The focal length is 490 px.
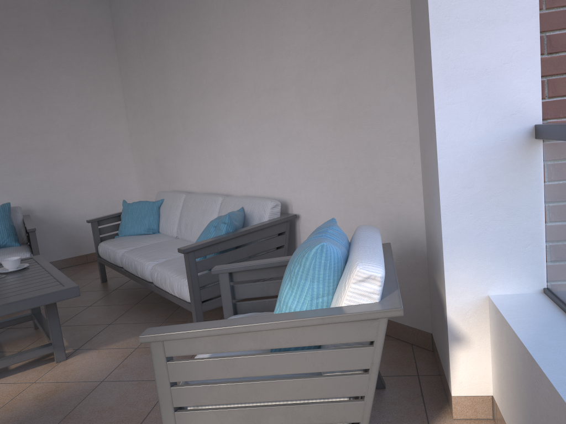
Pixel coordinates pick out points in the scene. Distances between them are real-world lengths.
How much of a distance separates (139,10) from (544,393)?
4748mm

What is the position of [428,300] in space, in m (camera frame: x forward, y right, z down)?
(2.45, 0.72, 0.44)

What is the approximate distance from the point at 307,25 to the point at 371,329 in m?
2.00

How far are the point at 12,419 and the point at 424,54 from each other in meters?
2.42

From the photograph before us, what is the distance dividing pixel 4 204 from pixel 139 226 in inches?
55.0

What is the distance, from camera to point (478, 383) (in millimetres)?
1866

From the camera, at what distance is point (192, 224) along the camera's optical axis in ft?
12.8

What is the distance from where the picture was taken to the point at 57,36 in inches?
203

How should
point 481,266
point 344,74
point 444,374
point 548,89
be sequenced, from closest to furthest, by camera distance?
1. point 548,89
2. point 481,266
3. point 444,374
4. point 344,74

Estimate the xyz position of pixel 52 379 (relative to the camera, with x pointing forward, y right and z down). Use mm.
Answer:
(2650, -1245, 904)

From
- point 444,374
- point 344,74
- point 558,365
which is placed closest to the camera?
point 558,365

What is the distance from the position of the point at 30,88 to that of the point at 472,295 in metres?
4.87

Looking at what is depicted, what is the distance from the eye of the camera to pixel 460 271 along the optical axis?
1806 mm

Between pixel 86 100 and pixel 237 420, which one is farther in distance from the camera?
pixel 86 100

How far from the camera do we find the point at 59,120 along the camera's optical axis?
521cm

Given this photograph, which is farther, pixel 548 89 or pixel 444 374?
pixel 444 374

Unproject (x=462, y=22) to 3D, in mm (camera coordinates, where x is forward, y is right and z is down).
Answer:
(1664, 611, -643)

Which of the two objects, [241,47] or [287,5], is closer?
[287,5]

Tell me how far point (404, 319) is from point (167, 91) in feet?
10.3

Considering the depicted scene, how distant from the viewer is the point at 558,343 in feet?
4.53

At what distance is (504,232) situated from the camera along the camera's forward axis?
1.76m

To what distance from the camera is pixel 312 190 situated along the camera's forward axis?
120 inches

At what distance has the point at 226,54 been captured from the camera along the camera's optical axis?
141 inches
